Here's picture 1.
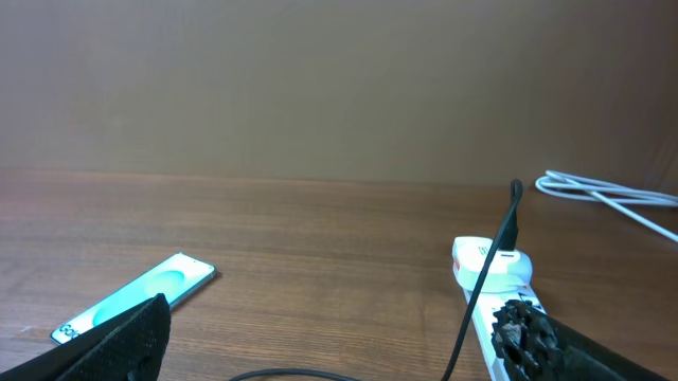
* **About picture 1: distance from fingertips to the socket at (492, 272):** 275 mm
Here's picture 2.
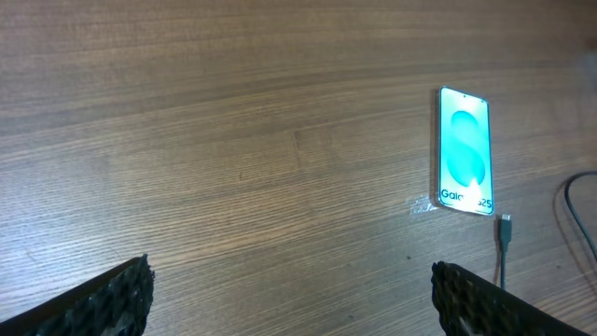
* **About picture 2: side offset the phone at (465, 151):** right 188 mm
